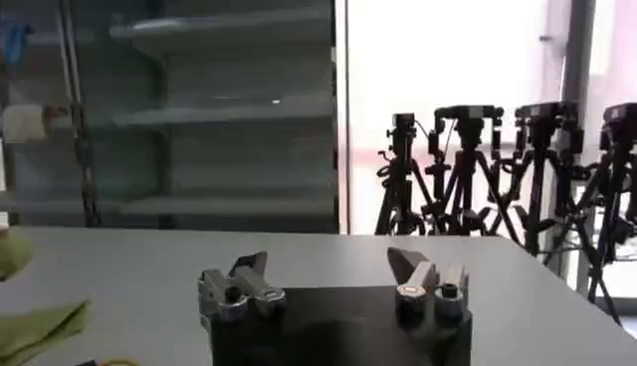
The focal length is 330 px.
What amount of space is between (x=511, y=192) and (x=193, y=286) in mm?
1361

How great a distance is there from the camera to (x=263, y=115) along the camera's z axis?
1.20m

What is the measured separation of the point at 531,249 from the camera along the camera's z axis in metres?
1.28

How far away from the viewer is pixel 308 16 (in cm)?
116.5

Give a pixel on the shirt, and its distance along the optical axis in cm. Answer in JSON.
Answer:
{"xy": [35, 329], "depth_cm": 38.0}

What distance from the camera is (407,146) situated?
1.17 metres

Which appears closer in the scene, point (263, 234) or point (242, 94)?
point (263, 234)

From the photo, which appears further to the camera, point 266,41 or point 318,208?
point 266,41

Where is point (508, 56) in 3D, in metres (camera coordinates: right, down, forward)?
(0.902, -0.647, 1.588)

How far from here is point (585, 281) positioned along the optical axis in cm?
162.0

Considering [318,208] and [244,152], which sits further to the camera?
[244,152]

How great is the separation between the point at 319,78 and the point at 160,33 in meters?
0.68

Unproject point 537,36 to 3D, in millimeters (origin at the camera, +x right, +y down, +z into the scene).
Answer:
(1032, -733, 1562)

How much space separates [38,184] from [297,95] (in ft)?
5.07

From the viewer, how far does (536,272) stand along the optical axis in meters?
0.49

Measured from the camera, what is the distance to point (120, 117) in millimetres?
1304

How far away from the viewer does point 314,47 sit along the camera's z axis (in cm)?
152.1

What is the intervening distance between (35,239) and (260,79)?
3.662ft
